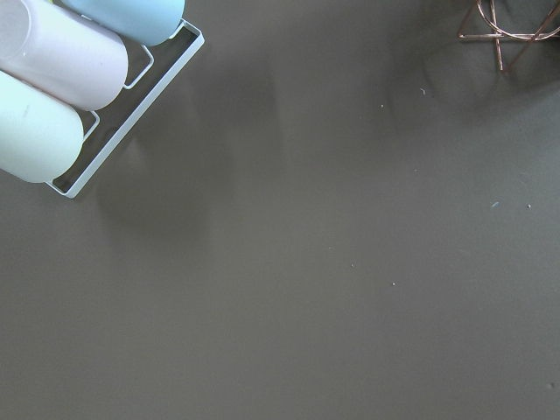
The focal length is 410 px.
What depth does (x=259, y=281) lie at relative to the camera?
397mm

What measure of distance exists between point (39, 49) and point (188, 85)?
0.171 meters

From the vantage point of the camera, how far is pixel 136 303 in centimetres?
39.9

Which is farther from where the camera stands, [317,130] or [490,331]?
[317,130]

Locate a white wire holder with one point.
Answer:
(137, 116)

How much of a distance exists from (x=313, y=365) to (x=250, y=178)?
0.191 meters

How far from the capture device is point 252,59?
1.465 feet

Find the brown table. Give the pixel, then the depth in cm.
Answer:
[350,306], 38.7 cm

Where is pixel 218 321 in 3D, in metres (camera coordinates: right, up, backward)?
(-0.060, -0.105, -0.391)

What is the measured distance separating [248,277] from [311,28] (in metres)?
0.281

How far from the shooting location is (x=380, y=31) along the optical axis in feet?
1.459

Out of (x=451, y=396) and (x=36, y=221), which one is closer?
(x=451, y=396)

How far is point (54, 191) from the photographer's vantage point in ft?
1.406

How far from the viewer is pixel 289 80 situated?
439 mm

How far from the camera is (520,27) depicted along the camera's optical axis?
1.430ft

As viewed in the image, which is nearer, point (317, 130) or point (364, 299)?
point (364, 299)

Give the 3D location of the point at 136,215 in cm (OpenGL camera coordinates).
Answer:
(-14.7, -0.3, -41.8)

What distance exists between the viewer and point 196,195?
418 millimetres

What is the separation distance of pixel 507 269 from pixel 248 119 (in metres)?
0.296
